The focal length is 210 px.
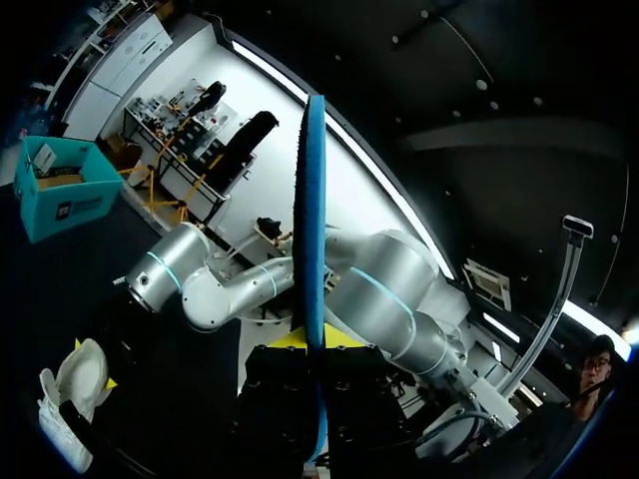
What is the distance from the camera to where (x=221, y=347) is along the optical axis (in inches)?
22.01

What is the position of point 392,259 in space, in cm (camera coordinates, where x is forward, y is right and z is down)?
(27.0, 10.1, 2.0)

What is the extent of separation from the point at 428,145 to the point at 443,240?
1.978 meters

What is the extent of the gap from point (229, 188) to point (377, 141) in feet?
7.306

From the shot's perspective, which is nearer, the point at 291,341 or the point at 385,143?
the point at 291,341

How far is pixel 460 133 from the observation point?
1.587 m

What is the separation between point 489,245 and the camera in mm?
2859

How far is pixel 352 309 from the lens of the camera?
26.6 cm

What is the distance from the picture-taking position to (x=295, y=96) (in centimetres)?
265.7

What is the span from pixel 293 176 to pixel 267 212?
65.0 cm

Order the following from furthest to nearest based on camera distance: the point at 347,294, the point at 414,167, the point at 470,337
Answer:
the point at 470,337 > the point at 414,167 > the point at 347,294

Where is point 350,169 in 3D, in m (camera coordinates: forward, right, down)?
(3.167, 0.528, -1.197)

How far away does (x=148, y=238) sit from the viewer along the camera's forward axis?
0.640 meters

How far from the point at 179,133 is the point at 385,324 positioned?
2.966m

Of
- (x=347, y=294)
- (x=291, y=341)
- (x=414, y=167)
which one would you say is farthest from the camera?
(x=414, y=167)

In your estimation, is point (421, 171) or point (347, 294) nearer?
point (347, 294)

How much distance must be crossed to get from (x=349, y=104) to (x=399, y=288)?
3.147 meters

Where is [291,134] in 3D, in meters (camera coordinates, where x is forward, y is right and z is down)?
(2.806, -0.393, -1.637)

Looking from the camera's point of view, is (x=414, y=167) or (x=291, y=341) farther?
(x=414, y=167)

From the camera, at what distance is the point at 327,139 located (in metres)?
2.959

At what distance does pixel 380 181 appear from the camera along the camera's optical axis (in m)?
3.116

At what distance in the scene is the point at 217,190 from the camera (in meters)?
2.318

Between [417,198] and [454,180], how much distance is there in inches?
28.36
